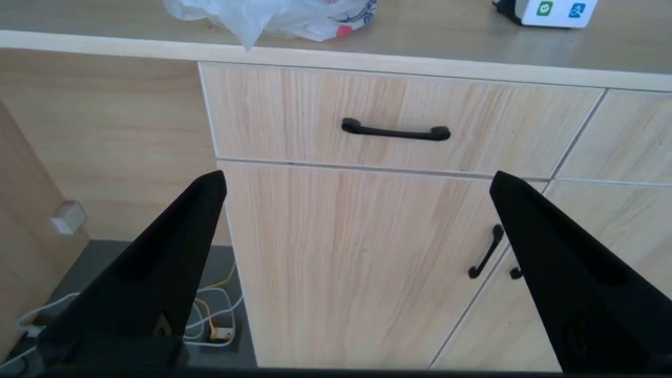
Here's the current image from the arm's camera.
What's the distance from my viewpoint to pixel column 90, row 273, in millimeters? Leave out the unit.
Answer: 1212
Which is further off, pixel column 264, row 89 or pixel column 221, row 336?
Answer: pixel column 221, row 336
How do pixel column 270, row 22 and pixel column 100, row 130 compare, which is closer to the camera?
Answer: pixel column 270, row 22
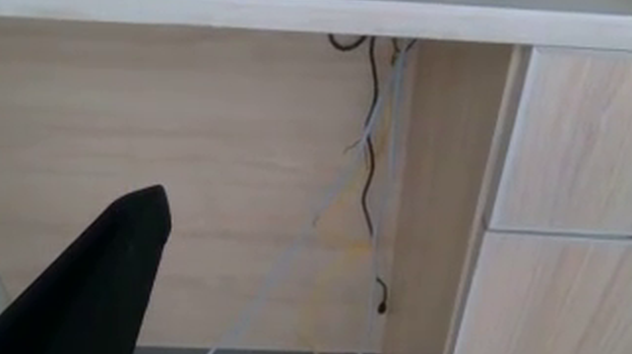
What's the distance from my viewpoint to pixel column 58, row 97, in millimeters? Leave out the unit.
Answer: 960
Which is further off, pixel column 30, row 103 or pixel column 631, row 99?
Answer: pixel column 30, row 103
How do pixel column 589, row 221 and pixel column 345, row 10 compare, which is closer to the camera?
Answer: pixel column 345, row 10
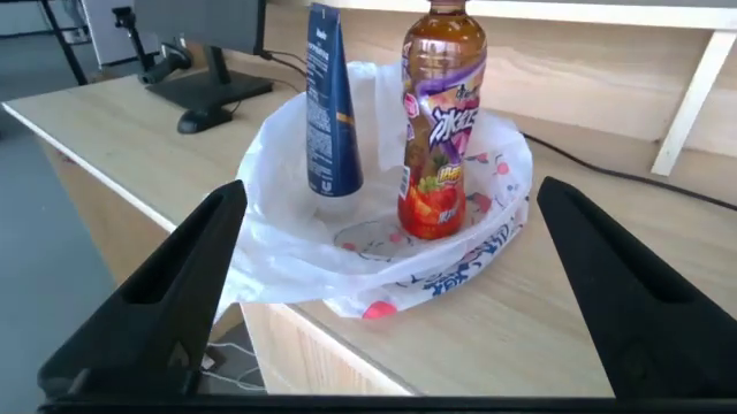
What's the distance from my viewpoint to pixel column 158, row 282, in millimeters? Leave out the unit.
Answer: 82
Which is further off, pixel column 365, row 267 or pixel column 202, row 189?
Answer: pixel column 202, row 189
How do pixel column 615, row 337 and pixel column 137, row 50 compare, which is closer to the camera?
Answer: pixel column 615, row 337
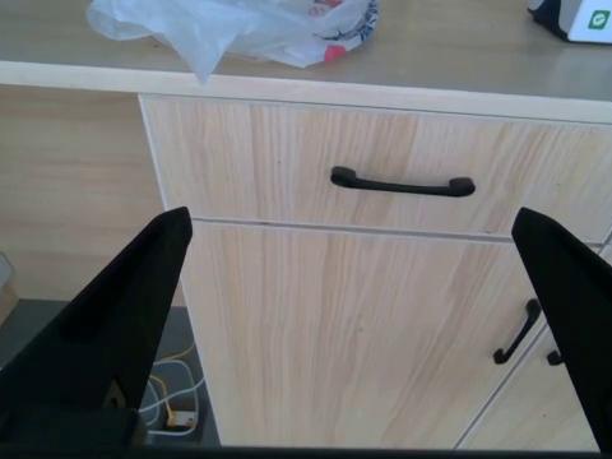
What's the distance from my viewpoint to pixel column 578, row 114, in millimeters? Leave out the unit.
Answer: 315
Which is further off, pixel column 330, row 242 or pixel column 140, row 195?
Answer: pixel column 140, row 195
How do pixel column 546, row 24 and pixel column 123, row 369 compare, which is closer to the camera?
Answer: pixel column 123, row 369
